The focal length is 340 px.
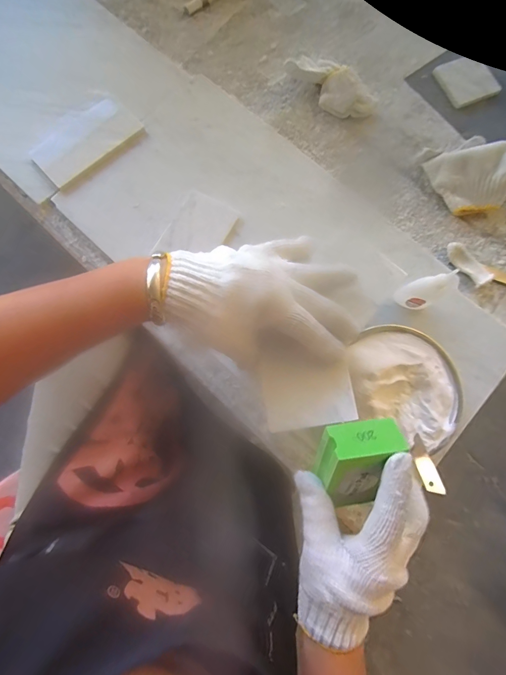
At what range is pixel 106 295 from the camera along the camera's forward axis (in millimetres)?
249

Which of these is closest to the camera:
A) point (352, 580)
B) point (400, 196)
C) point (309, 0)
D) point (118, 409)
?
point (352, 580)

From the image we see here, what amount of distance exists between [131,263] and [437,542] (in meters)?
1.540

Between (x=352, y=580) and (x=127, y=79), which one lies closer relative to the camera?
(x=352, y=580)

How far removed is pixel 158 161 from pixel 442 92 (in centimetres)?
44.8

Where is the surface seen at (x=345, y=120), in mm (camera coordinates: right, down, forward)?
(140, -332, 521)

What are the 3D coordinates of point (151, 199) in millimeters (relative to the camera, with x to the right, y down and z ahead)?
(-145, -196, 473)

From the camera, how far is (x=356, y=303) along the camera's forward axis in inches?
12.40

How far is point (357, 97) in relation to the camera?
49.4 cm

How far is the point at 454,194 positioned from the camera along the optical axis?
0.479 meters

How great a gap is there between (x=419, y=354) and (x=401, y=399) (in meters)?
0.058

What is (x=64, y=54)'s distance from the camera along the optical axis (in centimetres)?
49.6

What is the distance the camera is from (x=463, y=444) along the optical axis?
1373 mm

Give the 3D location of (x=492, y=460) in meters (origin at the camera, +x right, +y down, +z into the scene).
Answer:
(0.864, 0.443, 1.293)

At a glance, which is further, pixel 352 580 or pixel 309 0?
pixel 309 0

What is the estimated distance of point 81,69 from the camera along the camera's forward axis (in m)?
0.500

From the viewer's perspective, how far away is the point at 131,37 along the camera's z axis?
1.717 ft

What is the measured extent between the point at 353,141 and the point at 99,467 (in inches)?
22.90

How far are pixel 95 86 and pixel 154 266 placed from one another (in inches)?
17.41

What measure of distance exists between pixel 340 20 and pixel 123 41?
0.353 metres

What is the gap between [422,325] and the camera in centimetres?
44.9

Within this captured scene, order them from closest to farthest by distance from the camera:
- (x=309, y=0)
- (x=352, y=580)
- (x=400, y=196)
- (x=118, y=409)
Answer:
(x=352, y=580)
(x=118, y=409)
(x=400, y=196)
(x=309, y=0)
